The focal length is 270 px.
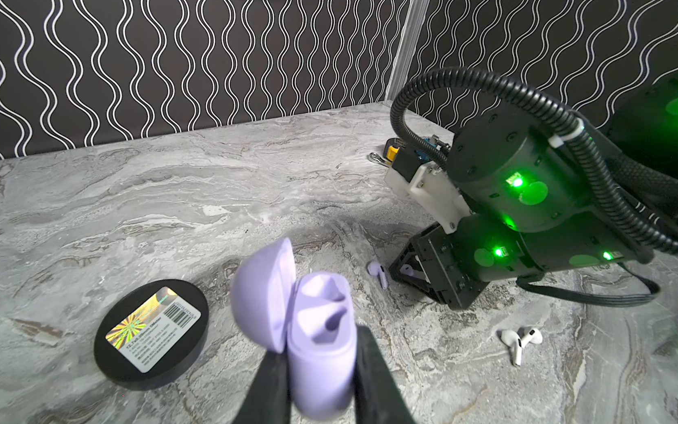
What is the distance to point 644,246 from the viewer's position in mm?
168

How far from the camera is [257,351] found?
25.3 centimetres

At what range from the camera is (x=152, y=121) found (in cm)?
48.7

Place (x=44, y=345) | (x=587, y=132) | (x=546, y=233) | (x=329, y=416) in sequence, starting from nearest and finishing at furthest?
(x=329, y=416), (x=587, y=132), (x=546, y=233), (x=44, y=345)

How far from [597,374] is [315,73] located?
2.277 ft

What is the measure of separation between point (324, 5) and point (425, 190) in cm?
54.6

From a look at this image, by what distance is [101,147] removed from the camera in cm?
41.3

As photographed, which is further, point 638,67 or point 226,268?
point 638,67

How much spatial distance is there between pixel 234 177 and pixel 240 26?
0.977 ft

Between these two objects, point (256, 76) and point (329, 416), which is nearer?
point (329, 416)

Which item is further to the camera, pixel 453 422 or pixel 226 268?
pixel 226 268

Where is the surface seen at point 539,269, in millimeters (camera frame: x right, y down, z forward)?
(149, 39, 215)

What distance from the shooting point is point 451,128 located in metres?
0.81

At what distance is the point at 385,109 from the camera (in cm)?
79.5

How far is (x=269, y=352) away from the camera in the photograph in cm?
7.6

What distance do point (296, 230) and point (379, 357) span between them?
0.999 feet

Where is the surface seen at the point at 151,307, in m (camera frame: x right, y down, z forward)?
(-0.165, 0.077, 0.238)

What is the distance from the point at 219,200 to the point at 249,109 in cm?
30.7

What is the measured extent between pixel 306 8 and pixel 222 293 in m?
0.58

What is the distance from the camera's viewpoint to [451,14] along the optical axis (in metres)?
0.71

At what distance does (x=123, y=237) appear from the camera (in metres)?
0.31

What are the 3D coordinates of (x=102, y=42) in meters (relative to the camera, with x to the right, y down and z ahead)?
(-0.363, -0.243, 0.384)

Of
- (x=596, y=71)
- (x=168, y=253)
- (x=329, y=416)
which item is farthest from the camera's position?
(x=596, y=71)
